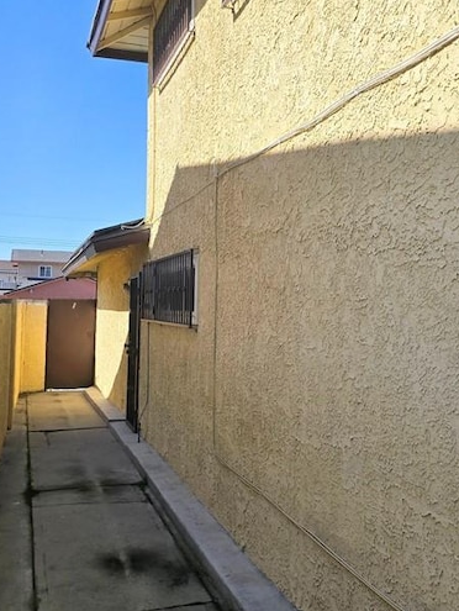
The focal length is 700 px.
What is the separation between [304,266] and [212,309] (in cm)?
227

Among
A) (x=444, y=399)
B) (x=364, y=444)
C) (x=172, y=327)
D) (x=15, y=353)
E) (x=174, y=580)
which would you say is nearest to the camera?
(x=444, y=399)

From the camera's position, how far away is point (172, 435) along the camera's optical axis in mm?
8497

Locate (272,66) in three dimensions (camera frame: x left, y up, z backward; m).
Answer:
(-0.31, 1.75, -5.03)

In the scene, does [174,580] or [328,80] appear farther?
[174,580]

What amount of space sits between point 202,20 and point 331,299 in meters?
4.47

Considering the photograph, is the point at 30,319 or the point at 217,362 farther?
the point at 30,319

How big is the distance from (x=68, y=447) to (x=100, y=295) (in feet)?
20.3

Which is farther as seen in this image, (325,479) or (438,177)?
(325,479)

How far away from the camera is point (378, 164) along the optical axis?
3432 millimetres

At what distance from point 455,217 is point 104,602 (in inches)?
151

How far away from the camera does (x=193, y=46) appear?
7752 millimetres

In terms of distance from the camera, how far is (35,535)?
263 inches

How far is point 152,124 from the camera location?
34.6 feet

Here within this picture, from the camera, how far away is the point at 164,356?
8.99m

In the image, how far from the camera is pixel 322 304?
13.4 feet

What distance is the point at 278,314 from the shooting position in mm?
4815

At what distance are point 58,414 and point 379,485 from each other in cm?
1150

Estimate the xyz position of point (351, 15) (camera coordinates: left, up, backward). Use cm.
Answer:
(-67, 160, -374)

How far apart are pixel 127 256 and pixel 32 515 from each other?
5975mm

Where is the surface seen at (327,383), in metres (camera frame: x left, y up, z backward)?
(-0.57, -0.44, -4.03)

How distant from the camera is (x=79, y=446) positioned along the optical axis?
426 inches

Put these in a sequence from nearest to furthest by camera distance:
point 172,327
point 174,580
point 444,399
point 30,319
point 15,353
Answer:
1. point 444,399
2. point 174,580
3. point 172,327
4. point 15,353
5. point 30,319
